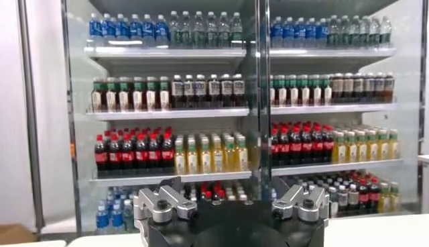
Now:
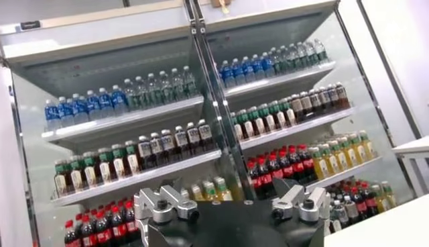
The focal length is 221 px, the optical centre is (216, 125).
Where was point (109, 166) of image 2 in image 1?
[142, 95]
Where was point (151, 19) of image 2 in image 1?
out of view
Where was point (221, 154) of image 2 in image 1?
[248, 113]
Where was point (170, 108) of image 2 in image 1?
[210, 54]
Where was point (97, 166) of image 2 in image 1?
[131, 93]
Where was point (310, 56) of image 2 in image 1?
[372, 35]
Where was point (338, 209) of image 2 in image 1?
[341, 194]
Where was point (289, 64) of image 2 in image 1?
[345, 38]
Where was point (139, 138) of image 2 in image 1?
[174, 76]
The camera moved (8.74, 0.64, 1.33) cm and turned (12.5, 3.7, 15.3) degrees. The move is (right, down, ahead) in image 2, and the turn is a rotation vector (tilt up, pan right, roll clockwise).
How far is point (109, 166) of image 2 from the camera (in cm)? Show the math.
Match in image 1: (142, 95)
Lens distortion: small
Corrected for the turn = (142, 95) rotated by (-12.5, -3.7, -15.3) degrees = (127, 166)
Shift in x = 127 − 109 = 18 px
Pixels from centre = 127 − 216 = -89 px
Depth = (focal length × move right − pixels from centre × move ahead) ÷ shift = (221 × 8.74 − (-89) × 1.33) ÷ 18 = (1931.54 − (-118.37)) ÷ 18 = 2049.91 ÷ 18 = 113.9 cm
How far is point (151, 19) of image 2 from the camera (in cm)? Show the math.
Match in image 1: out of view, so can't triangulate
Estimated depth ≈ 118.7 cm
